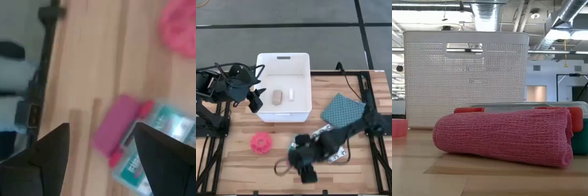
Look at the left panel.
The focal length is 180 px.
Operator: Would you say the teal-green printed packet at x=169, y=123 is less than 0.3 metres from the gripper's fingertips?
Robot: yes
